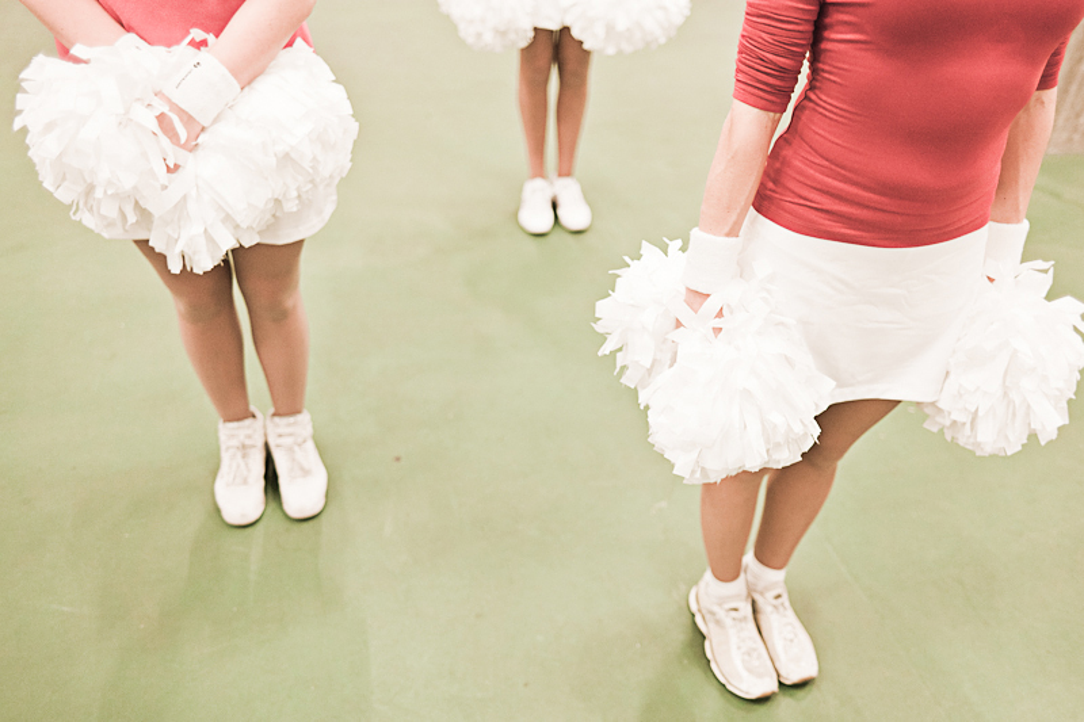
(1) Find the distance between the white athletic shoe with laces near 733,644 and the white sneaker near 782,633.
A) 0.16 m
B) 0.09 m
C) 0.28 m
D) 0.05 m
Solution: B
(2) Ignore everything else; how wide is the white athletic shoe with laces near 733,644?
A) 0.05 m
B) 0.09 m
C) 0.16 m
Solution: B
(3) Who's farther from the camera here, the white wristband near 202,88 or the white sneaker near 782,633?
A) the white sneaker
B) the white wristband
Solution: A
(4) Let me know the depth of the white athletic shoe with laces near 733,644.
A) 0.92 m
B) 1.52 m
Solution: B
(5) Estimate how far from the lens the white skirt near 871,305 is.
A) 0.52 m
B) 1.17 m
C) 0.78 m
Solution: B
